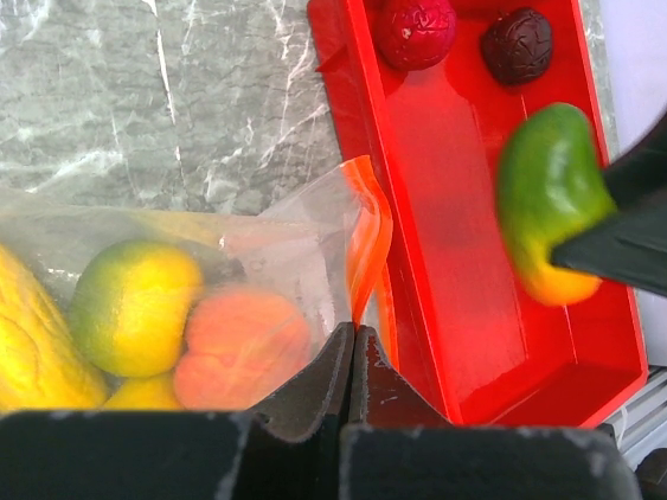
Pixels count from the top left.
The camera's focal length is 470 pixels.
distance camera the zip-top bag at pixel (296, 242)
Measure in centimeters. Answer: It's 34.1 cm away.
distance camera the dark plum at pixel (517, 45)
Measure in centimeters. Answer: It's 44.7 cm away.
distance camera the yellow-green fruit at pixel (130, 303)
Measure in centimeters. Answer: It's 24.8 cm away.
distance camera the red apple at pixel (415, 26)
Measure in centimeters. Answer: It's 36.1 cm away.
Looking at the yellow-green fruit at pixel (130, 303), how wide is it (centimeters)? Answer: Best guess: 6.3 cm.
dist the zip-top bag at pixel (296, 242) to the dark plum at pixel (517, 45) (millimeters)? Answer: I get 299 mm.
